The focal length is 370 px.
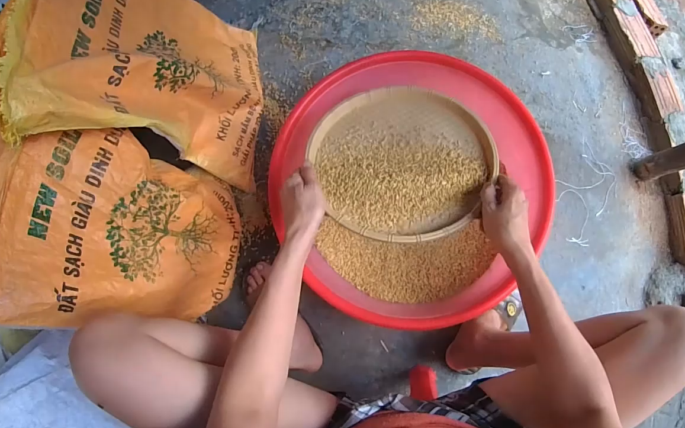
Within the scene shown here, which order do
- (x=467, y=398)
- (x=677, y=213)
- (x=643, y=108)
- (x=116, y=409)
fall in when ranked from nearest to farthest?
(x=116, y=409)
(x=467, y=398)
(x=677, y=213)
(x=643, y=108)

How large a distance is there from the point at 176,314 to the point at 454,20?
85.3 centimetres

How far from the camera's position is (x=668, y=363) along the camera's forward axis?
0.250m

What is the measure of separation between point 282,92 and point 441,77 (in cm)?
34.3

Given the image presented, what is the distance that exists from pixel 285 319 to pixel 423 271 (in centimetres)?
32.7

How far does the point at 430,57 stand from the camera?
23.18 inches

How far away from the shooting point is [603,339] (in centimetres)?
32.6

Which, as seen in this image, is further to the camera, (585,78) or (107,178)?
(585,78)

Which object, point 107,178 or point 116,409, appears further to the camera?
point 107,178

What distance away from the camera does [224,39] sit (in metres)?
0.692

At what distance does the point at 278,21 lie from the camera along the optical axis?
79.4cm

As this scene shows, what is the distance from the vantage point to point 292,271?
16.40 inches

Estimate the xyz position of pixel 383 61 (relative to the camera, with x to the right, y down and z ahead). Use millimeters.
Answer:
(66, -273, 607)

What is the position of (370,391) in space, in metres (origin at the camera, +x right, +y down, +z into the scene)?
(0.045, 0.339, 0.639)

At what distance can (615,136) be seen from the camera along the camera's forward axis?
2.185ft

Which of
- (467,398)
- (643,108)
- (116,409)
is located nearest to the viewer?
(116,409)

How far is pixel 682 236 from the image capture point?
1.809 feet

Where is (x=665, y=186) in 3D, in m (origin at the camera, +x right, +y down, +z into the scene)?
(0.760, -0.079, 0.612)

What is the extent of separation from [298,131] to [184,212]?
0.230 meters

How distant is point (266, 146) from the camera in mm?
745

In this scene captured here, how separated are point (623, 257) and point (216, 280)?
837mm

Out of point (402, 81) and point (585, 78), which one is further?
point (585, 78)

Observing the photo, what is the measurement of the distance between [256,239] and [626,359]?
2.153ft
